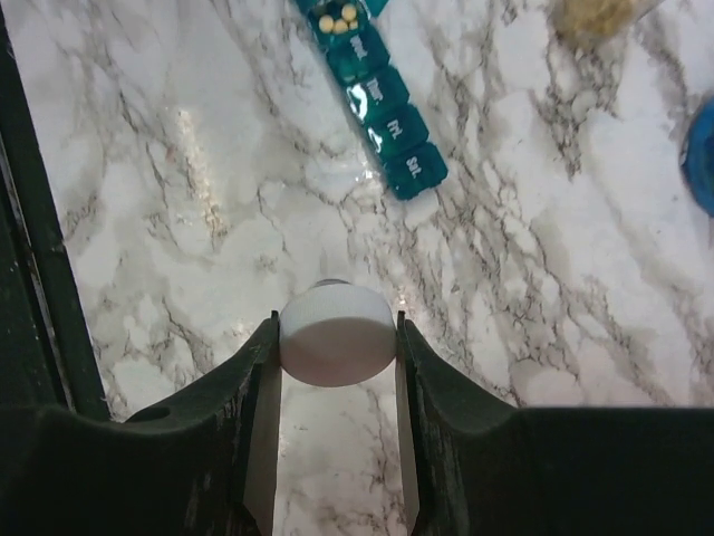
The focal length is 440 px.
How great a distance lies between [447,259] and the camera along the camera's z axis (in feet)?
1.07

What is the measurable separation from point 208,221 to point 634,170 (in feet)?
1.05

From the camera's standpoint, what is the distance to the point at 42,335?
0.32 metres

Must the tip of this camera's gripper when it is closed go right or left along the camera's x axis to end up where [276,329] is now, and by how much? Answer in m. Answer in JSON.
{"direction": "left", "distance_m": 0.019}

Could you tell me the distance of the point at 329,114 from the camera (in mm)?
316

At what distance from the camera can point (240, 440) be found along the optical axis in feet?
0.26

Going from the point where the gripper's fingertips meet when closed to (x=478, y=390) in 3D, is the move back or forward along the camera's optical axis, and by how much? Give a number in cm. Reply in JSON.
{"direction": "back", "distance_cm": 6.4}

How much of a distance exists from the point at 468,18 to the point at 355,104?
0.11 metres

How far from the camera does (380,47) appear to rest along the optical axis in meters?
0.29

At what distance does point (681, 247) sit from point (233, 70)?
1.176 ft

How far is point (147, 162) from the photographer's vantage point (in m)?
0.32

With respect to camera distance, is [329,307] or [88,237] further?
[88,237]

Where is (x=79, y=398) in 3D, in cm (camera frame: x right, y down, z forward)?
(-21.2, 9.6, 32.7)

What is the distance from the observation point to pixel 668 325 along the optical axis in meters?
0.33

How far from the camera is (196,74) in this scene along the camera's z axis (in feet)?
1.02

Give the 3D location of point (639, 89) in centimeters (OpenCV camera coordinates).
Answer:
(20.7, -13.4, 32.1)

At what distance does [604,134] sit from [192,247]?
0.32 metres

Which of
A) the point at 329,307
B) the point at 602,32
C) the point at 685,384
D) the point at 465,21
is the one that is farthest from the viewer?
the point at 685,384

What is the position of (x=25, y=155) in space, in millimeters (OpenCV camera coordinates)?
(-243, -83, 314)

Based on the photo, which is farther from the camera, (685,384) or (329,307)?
(685,384)

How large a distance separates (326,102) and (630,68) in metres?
0.23

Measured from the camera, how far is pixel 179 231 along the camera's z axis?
31.9 cm

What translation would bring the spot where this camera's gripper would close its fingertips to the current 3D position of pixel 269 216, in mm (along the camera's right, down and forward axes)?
(-60, -59, 171)

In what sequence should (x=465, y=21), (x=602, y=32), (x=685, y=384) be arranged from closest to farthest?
1. (x=602, y=32)
2. (x=465, y=21)
3. (x=685, y=384)

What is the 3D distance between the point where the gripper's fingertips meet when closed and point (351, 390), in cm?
19.5

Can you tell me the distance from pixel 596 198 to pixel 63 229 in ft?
1.29

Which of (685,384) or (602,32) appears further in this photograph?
(685,384)
